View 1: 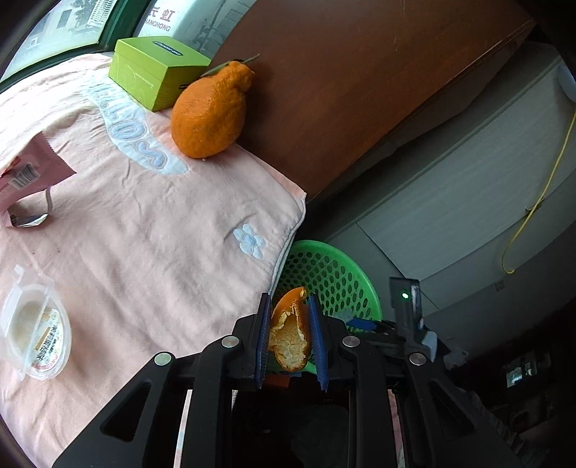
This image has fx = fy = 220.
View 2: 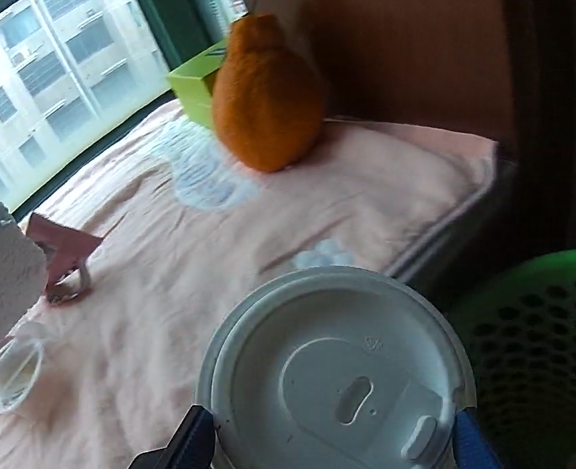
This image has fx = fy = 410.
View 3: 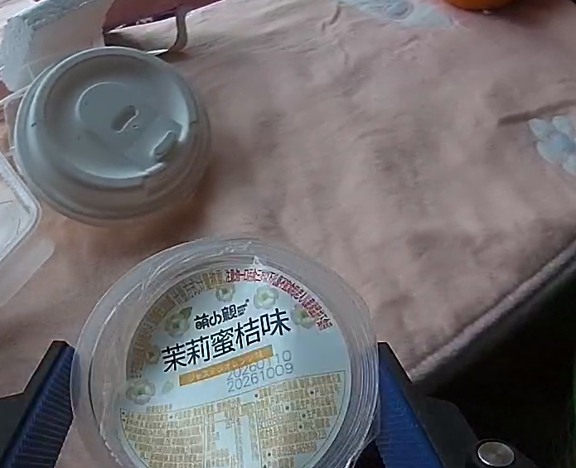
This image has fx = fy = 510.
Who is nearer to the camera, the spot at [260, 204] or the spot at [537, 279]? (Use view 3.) spot at [537, 279]
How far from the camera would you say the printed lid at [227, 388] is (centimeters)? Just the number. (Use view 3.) 10.8
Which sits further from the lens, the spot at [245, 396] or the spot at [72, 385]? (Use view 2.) spot at [72, 385]
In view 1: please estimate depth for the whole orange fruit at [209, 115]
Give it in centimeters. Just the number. 22.4
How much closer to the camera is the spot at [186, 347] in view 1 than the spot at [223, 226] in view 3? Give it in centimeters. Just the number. 6.1
